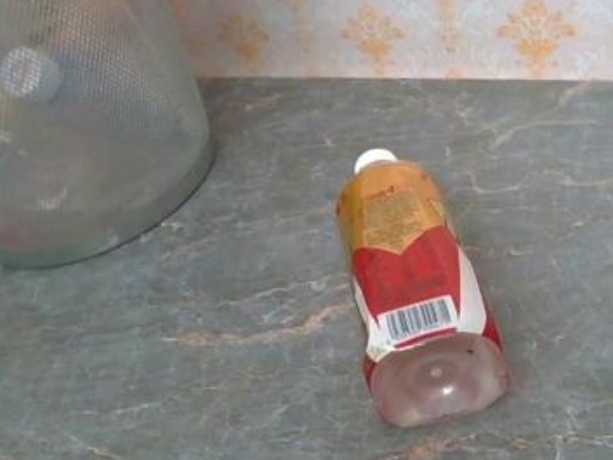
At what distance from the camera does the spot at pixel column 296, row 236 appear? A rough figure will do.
Roughly 0.47 m.

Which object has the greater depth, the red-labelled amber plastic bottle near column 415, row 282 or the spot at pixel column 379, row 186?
My answer is the spot at pixel column 379, row 186.

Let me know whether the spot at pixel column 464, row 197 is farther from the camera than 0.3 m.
yes

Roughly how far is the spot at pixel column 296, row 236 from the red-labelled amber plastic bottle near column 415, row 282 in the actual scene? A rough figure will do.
I'd say 0.17 m.

